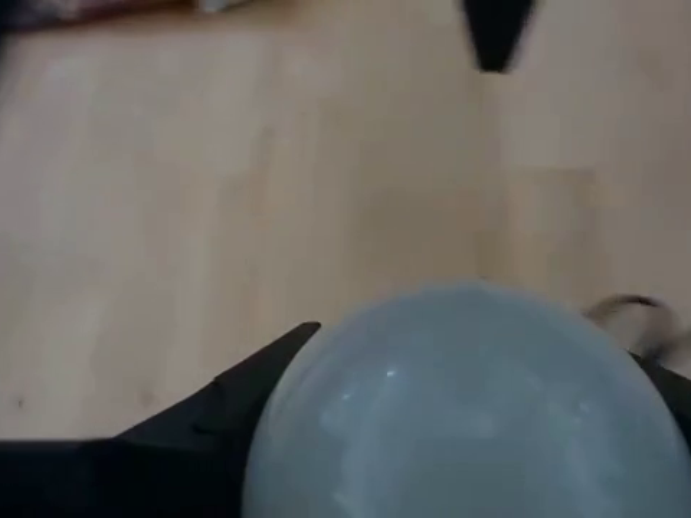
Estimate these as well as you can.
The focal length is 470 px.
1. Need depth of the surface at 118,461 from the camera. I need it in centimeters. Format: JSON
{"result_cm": 4.2}
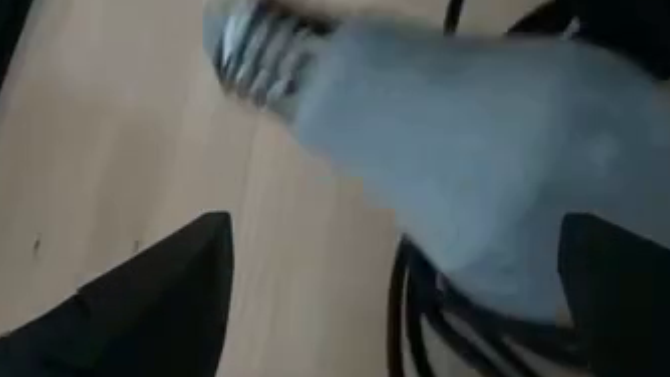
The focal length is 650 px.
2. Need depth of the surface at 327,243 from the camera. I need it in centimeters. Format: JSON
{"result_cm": 22.4}
